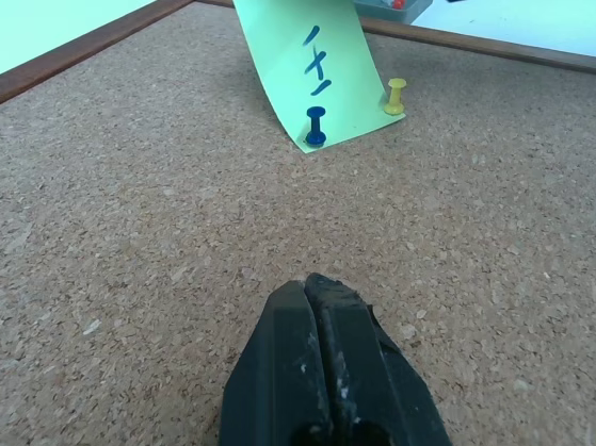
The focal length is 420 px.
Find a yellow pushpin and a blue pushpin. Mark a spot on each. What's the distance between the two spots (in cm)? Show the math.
Yellow pushpin: at (396, 95), depth ≈ 16.9 cm
Blue pushpin: at (317, 126), depth ≈ 15.4 cm
Offset across the image ≈ 3.8 cm
Depth offset = 16.9 - 15.4 = 1.5 cm
Straight-line distance = √(offset across the image² + depth offset²) = √(3.8² + 1.5²) = 4.1 cm
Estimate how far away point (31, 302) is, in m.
0.11
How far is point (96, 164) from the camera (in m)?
0.15
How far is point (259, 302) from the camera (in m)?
0.11
